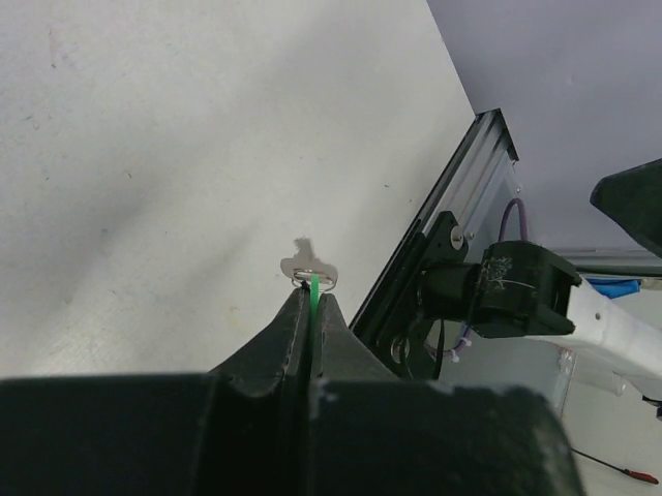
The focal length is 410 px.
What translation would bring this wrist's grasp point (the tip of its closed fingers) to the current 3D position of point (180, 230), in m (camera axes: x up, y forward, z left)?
(0.032, 0.125, 0.095)

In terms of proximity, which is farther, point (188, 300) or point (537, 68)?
point (537, 68)

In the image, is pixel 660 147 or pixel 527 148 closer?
pixel 660 147

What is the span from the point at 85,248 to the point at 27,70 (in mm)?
100

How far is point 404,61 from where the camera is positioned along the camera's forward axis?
441 mm

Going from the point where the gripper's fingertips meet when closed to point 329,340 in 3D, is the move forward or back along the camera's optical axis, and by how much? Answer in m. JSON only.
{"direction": "back", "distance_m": 0.053}

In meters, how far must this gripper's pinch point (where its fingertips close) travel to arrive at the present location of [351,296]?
0.24

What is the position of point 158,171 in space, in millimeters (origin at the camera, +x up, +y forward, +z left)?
(53, 264, 111)

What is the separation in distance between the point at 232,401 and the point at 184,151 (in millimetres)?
265

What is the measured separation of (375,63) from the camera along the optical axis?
0.41 meters

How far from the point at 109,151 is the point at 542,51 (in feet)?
1.66

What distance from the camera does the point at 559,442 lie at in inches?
1.21

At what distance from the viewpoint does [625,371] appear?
15.85 inches

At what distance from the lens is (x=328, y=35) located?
36.5cm

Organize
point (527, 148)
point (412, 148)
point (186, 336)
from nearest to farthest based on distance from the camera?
point (186, 336) → point (412, 148) → point (527, 148)

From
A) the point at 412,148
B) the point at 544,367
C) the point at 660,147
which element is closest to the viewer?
the point at 412,148

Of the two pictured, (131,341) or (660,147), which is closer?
(131,341)

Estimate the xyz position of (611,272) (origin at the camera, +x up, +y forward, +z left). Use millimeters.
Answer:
(-32, 648, -456)

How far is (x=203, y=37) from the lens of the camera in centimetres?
28.5

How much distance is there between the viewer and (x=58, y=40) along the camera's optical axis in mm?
226

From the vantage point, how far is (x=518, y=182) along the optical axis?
2.110 feet

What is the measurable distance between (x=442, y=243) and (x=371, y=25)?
0.24 metres

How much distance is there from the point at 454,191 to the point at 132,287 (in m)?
0.39

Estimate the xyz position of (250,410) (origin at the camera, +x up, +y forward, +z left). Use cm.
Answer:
(-1.7, 4.4, 0.8)

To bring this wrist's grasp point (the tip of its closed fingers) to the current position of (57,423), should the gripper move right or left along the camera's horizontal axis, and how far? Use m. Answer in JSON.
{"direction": "left", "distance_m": 0.016}

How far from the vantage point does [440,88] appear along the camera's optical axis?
0.49 meters

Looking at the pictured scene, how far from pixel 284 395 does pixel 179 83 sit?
284 mm
